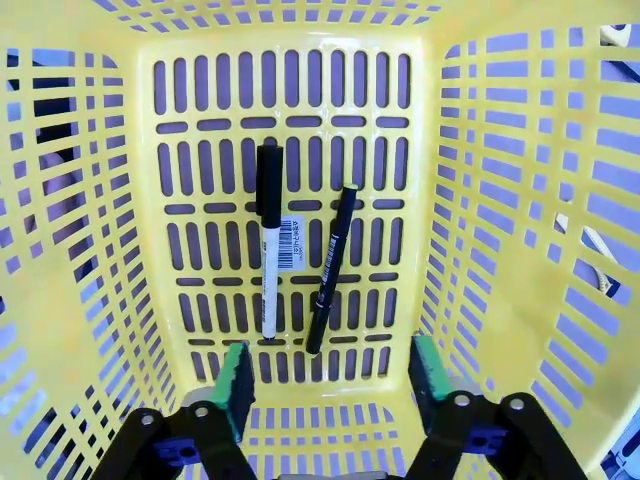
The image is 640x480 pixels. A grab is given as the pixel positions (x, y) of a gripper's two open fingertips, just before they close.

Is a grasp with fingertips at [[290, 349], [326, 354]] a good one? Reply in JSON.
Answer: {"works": false, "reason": "off_balance"}

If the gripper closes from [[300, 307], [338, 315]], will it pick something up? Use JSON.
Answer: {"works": true}

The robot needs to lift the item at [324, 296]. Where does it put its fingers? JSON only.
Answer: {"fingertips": [[305, 271], [351, 277]]}

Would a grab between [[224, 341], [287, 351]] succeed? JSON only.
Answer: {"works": false, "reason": "misses"}

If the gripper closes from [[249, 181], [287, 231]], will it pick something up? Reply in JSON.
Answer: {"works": false, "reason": "slips"}

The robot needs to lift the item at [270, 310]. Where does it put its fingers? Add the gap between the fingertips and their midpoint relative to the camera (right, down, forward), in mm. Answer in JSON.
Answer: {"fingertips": [[248, 249], [295, 251]], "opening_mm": 31, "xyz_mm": [-30, 5, 237]}

